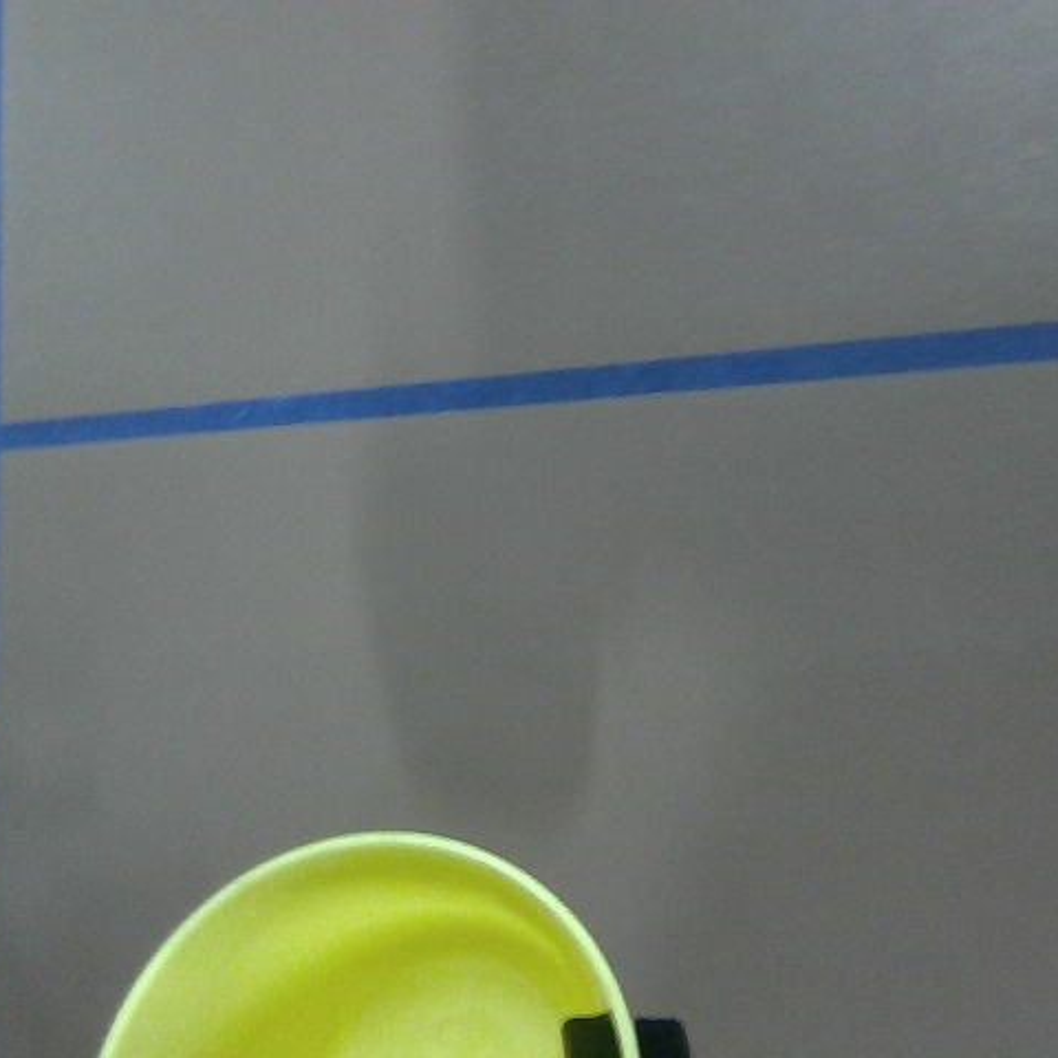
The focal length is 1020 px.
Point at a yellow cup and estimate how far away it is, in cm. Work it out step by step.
Pixel: (364, 946)
Opposite edges: (166, 945), (594, 945)
Size in pixels = 594 − 166 = 428 px
Physical size ≈ 7.3 cm
Distance = focal length × physical size ÷ size in pixels = 1020 × 7.3 ÷ 428 = 17.4 cm
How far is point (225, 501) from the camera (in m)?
0.345
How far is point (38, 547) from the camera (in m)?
0.369
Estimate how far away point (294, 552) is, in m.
0.336
